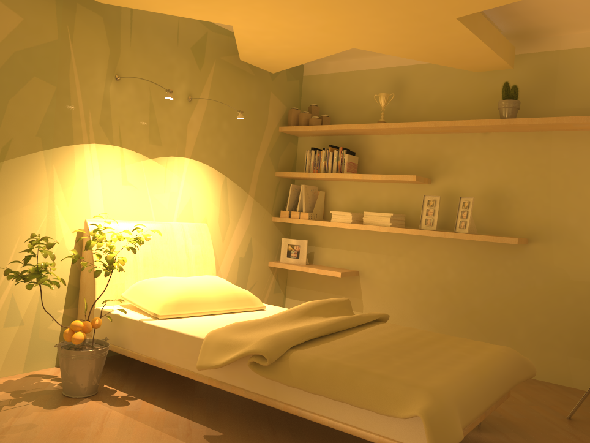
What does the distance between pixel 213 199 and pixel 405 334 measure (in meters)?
1.94

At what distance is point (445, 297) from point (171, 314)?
2193 millimetres

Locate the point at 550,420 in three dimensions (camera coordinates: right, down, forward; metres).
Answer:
(1.41, 1.10, 3.01)

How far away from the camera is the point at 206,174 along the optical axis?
4.13m

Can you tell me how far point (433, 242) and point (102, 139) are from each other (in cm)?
254

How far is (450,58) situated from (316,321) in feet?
6.59

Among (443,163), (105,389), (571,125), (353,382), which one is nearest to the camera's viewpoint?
(353,382)

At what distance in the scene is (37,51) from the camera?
3008 millimetres

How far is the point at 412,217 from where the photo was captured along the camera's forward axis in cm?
437

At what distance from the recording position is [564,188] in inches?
147

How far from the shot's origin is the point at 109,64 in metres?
3.38

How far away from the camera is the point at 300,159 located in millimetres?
5033

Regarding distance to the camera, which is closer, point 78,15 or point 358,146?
point 78,15

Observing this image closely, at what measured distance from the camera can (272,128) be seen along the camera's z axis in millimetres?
4733

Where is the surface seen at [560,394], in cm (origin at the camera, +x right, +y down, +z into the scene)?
(171, 111, 350)

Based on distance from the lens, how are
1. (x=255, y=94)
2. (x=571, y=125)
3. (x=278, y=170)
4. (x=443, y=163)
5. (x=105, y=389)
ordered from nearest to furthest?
(x=105, y=389) → (x=571, y=125) → (x=443, y=163) → (x=255, y=94) → (x=278, y=170)

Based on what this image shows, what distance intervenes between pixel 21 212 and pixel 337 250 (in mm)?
2607

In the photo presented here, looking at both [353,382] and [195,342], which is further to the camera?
[195,342]

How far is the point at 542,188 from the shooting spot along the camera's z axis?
3.81 m

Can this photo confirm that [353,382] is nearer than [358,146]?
Yes

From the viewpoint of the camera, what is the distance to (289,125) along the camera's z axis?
15.8 ft

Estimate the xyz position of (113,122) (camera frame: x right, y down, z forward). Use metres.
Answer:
(-1.15, -0.63, 3.44)

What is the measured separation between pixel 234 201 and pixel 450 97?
1.89 meters
